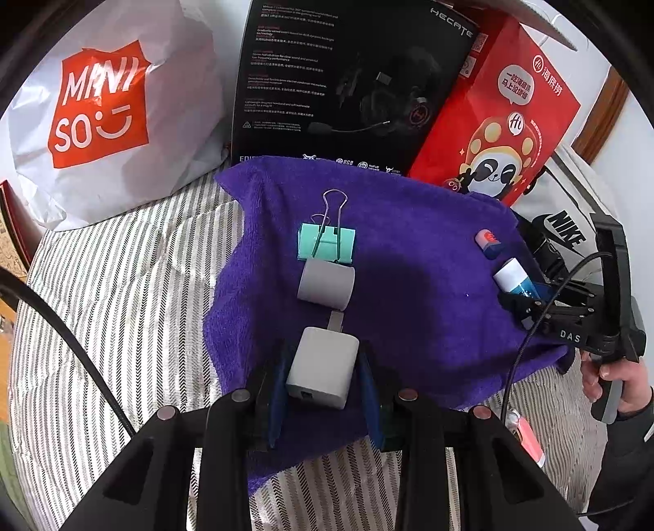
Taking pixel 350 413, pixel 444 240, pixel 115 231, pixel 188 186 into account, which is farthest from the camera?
pixel 444 240

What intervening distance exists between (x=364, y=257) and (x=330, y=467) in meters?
0.158

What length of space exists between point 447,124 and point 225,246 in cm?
26.2

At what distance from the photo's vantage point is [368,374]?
3.52 inches

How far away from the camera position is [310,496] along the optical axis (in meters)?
0.107

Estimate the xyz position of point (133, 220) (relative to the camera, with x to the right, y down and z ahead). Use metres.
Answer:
(-0.172, -0.057, 0.175)

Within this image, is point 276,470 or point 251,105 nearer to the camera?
point 276,470

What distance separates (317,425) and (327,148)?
0.244 metres

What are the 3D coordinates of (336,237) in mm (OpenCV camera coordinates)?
(10, -34, 185)

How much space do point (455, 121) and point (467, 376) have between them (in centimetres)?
25.7

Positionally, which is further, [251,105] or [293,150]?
[293,150]

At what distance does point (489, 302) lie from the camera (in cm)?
21.7

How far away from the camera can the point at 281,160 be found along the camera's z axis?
0.198 metres

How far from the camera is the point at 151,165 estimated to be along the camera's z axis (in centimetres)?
14.7

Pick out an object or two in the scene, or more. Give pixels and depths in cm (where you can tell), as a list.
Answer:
- white square plug-in charger block [323,368]: 9.9 cm
- black headset box [348,82]: 17.2 cm
- purple terry towel [429,286]: 20.5 cm
- orange logo [102,110]
- striped bedcover [123,306]: 13.6 cm
- grey stubby cylinder [326,285]: 15.1 cm

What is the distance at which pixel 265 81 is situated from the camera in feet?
0.520

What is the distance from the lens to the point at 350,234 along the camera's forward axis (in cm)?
18.7

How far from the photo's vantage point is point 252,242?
146 millimetres
